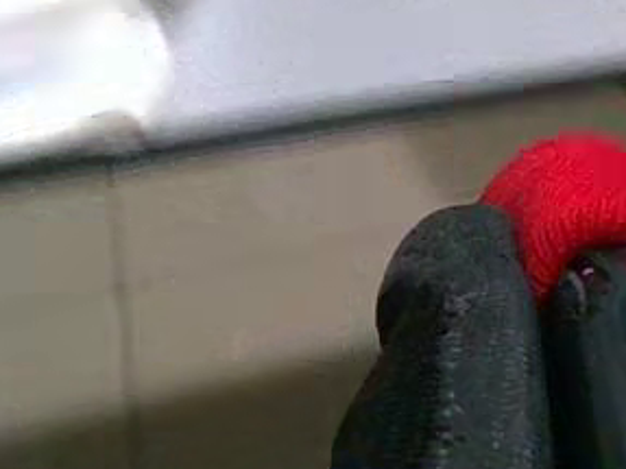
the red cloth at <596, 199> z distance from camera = 8 centimeters
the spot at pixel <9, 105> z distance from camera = 40 centimeters
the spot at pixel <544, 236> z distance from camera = 8 centimeters
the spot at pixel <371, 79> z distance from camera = 40 centimeters
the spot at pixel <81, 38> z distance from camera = 43 centimeters
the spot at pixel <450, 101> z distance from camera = 39 centimeters
